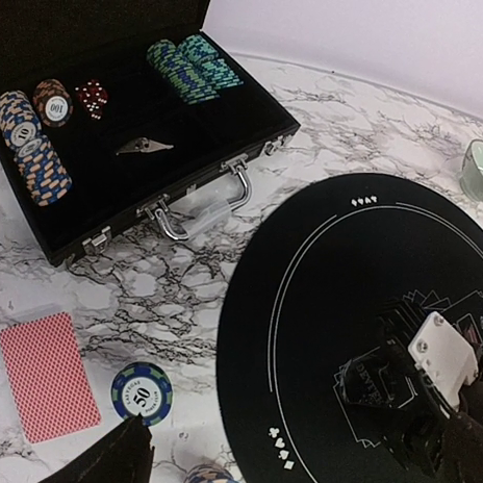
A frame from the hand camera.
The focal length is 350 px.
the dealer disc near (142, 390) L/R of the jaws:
left
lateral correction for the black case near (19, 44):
left
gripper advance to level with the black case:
23.2 cm
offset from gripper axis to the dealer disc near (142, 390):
left by 9.8 cm, then down by 7.5 cm
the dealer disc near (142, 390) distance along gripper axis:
8.4 cm
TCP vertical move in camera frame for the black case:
up
